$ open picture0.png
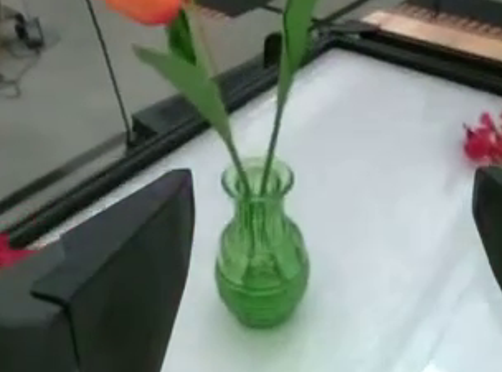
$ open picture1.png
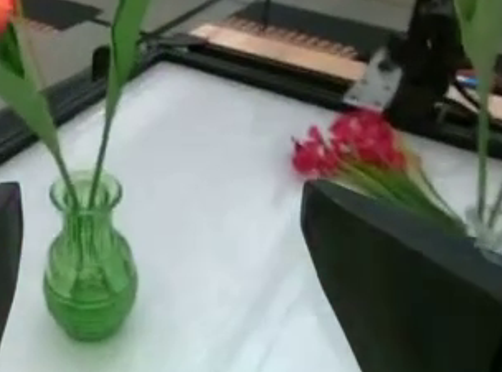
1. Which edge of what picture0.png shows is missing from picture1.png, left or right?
left
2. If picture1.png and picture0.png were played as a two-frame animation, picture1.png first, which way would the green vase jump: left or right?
right
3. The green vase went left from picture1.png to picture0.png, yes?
no
